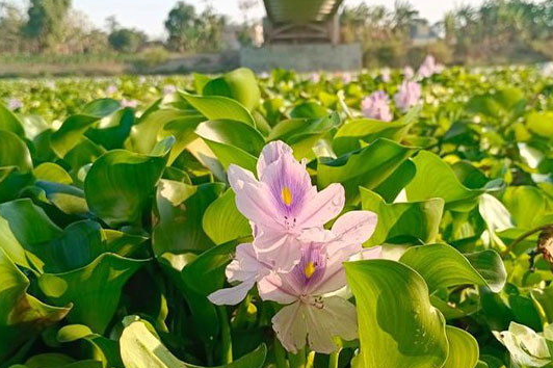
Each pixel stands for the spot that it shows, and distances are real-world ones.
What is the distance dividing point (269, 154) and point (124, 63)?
37.1 m

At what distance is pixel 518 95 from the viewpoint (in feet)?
6.48

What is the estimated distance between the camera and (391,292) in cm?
46

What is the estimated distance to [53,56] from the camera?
41.9 metres

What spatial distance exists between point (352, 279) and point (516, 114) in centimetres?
168

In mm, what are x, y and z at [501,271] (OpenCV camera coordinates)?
(211, 82, 637)

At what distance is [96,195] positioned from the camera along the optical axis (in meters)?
0.82

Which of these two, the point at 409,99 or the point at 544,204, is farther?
the point at 409,99

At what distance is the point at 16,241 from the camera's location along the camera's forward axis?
2.45 feet

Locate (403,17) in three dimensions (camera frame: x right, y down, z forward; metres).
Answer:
(8.19, -10.72, 44.67)

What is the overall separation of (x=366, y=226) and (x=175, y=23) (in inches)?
2707

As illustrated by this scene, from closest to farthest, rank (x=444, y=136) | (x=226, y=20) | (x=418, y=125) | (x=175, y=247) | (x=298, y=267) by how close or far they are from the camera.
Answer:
(x=298, y=267) < (x=175, y=247) < (x=444, y=136) < (x=418, y=125) < (x=226, y=20)

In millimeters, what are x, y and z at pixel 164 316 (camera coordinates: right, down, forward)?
(-123, 146, 770)

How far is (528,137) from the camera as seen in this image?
1.91 m

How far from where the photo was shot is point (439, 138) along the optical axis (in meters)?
1.97

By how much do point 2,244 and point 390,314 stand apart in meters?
0.45

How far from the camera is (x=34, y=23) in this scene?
6452 centimetres

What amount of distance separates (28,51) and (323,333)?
62688 mm

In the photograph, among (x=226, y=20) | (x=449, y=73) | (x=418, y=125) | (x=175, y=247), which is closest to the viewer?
(x=175, y=247)

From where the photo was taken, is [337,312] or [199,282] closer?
[337,312]

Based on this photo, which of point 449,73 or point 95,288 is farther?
point 449,73

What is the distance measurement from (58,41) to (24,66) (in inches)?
951

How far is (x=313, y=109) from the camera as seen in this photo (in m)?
1.35
